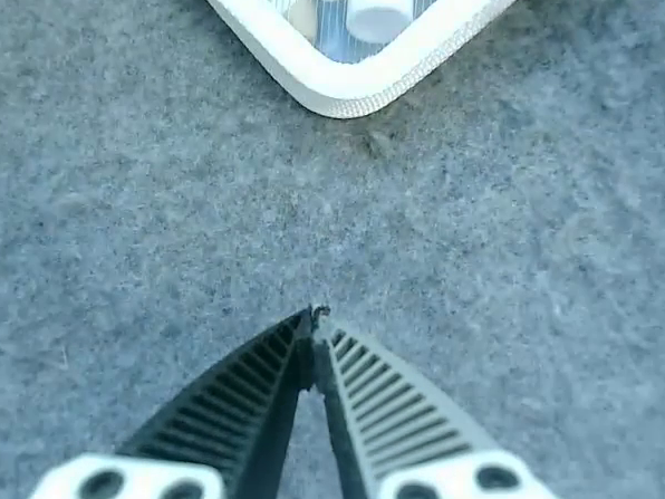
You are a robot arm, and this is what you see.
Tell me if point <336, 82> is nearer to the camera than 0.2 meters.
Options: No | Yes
Yes

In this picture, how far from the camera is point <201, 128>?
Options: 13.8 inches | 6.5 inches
6.5 inches

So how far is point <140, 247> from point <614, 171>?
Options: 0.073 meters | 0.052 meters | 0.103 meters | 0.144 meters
0.144 meters

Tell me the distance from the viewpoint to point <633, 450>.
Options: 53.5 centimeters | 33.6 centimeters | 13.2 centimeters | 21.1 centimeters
13.2 centimeters

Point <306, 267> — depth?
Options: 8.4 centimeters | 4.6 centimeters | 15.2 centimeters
15.2 centimeters

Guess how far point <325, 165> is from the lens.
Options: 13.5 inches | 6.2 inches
6.2 inches

